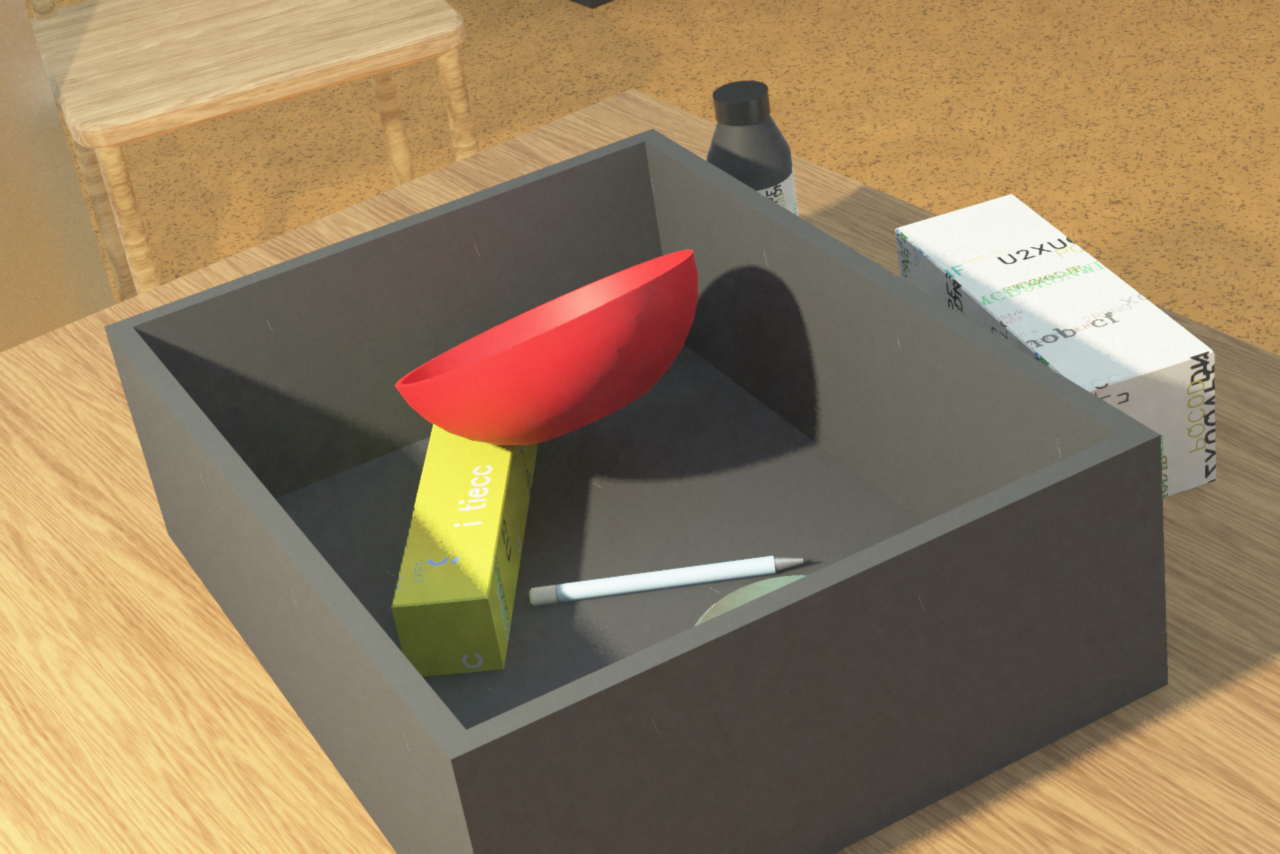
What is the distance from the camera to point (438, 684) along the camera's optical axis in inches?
38.34

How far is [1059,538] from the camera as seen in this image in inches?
33.12

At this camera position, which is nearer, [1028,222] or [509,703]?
[509,703]

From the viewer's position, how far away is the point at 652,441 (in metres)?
1.120

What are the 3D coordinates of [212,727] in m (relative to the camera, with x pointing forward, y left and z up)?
(0.979, 0.187, -0.132)

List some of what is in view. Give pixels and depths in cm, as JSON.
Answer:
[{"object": "bowl", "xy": [562, 358], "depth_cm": 97.0}, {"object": "pen", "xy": [662, 579], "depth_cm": 100.6}]

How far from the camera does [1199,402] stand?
1002 mm

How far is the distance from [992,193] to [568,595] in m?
2.006

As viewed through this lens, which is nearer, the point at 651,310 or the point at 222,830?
the point at 222,830

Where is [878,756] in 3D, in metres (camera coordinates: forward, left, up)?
(0.841, -0.090, -0.124)

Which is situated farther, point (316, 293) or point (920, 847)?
point (316, 293)

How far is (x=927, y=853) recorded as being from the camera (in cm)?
84.6

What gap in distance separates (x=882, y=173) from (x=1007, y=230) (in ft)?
6.294

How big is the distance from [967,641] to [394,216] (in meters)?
0.665

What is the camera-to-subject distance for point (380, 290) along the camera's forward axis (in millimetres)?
1108

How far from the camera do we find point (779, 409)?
1121 millimetres

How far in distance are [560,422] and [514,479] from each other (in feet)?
0.207

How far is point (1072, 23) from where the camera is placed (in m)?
3.359
